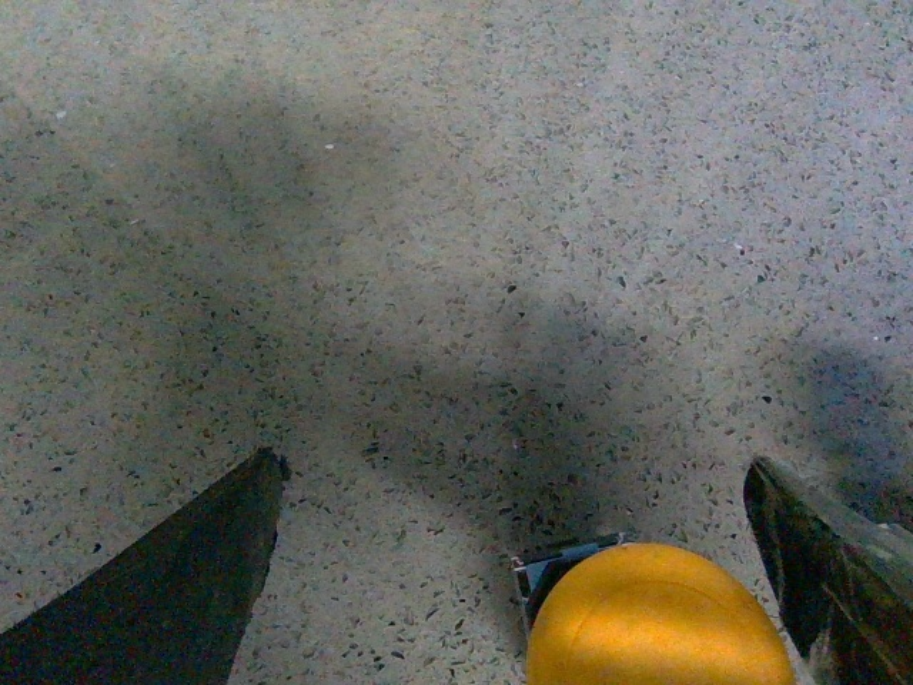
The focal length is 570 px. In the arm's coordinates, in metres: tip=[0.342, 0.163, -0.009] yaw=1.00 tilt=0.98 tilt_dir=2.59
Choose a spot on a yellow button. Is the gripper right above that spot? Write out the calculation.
Yellow button: at (656, 615)
Spot straight below the gripper: (490, 525)
Gap right in the image ~ 0.020 m
Gap up in the image ~ -0.023 m
Image right, in the arm's axes = (cos(yaw), sin(yaw)) = (cos(1.00), sin(1.00)) = (0.540, 0.841)
Image up, in the arm's axes = (-sin(yaw), cos(yaw)) = (-0.841, 0.540)
Move = gap right * image right + gap up * image up = 0.020 * (0.540, 0.841) + (-0.023) * (-0.841, 0.540) = (0.030, 0.004) m
Target = tip + move = (0.342, 0.163) + (0.030, 0.004) = (0.372, 0.167) m
Length of the move = sqrt(0.030**2 + 0.004**2) = 0.030 m
Lined up (within 0.02 m)? 0.030 >= 0.02, so no
